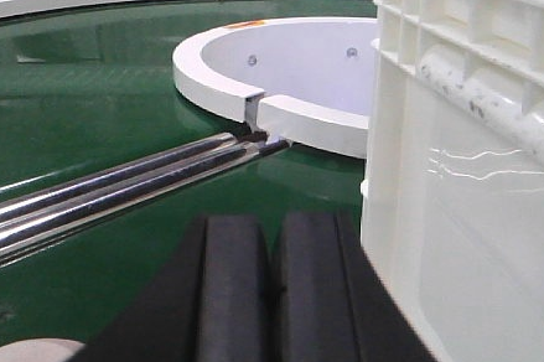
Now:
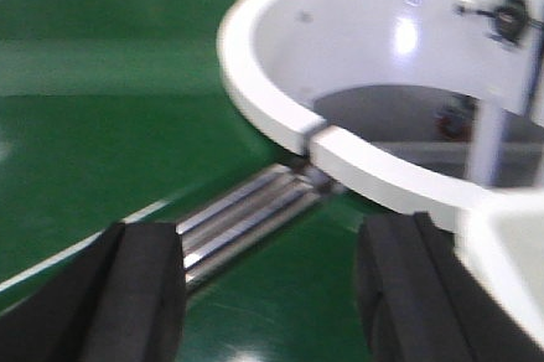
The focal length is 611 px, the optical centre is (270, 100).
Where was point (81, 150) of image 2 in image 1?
[26, 125]
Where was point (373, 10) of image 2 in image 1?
[316, 58]
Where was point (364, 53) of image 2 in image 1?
[310, 99]
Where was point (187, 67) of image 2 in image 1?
[138, 80]
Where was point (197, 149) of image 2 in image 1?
[144, 125]
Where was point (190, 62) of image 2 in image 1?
[141, 78]
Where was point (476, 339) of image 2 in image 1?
on the gripper
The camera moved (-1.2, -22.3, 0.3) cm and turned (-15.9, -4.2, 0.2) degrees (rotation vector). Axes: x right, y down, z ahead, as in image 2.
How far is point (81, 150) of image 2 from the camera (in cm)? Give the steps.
In image 1: (26, 125)
Lens distortion: small
Corrected for the turn = (26, 125) rotated by (15.9, 4.2, -0.2) degrees = (71, -45)
Shift in y = -45 - 150 = -195 px
Pixels from centre = -45 - 100 = -145 px
Depth = (focal length * move down - pixels from centre * move ahead) / shift = (611 * (-22.3) - (-145) * 0.3) / (-195) = (-13625.3 - (-43.5)) / (-195) = -13581.8 / (-195) = 69.7 cm
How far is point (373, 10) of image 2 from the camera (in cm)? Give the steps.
In image 1: (316, 58)
Lens distortion: small
Corrected for the turn = (316, 58) rotated by (15.9, 4.2, -0.2) degrees = (365, -122)
Shift in y = -122 - 10 = -132 px
Pixels from centre = -122 - 100 = -222 px
Depth = (focal length * move down - pixels from centre * move ahead) / shift = (611 * (-22.3) - (-222) * 0.3) / (-132) = (-13625.3 - (-66.6)) / (-132) = -13558.7 / (-132) = 102.7 cm
